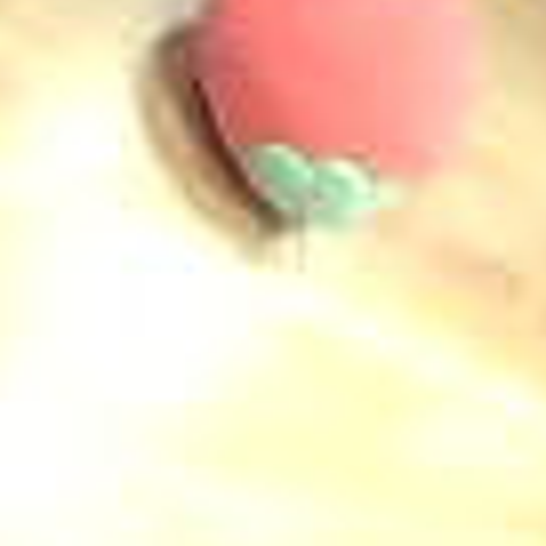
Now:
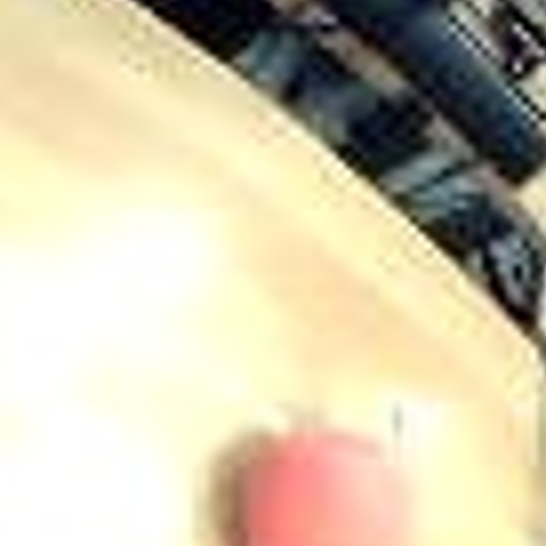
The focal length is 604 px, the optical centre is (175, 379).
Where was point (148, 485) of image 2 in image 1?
[57, 39]
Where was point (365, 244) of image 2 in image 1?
out of view
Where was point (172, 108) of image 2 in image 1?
out of view
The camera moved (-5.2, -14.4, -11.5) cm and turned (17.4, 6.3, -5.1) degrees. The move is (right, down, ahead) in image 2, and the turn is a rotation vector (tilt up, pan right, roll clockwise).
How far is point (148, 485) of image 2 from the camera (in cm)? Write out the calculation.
Match in image 1: (57, 39)
Lens distortion: too large to triangulate
Depth by eye ≈ 38.3 cm
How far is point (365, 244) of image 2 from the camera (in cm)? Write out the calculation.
Match in image 1: out of view, so can't triangulate
Depth by eye ≈ 53.3 cm
